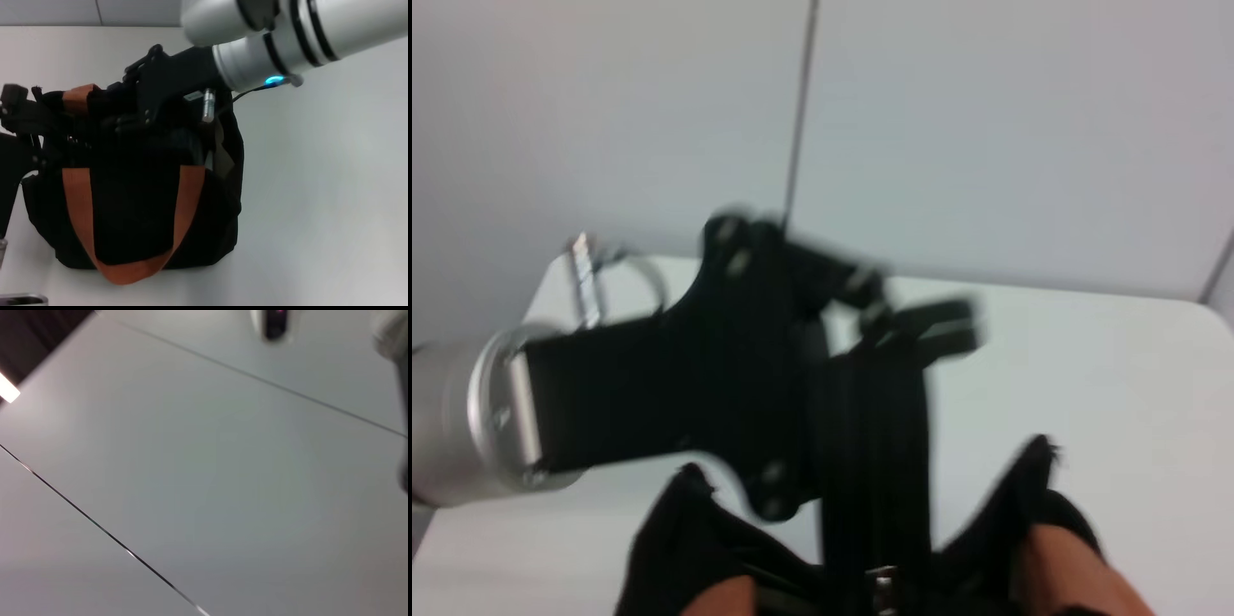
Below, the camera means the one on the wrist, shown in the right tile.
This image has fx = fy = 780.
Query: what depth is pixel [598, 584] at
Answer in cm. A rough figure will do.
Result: Approx. 40 centimeters
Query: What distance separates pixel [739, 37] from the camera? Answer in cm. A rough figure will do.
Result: Approx. 59 centimeters
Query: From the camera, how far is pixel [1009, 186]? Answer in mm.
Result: Approx. 669 millimeters
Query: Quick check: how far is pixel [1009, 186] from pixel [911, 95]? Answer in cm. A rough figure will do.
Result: Approx. 12 centimeters
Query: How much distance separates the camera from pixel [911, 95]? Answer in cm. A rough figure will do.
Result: Approx. 62 centimeters
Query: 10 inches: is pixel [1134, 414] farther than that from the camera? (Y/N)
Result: Y
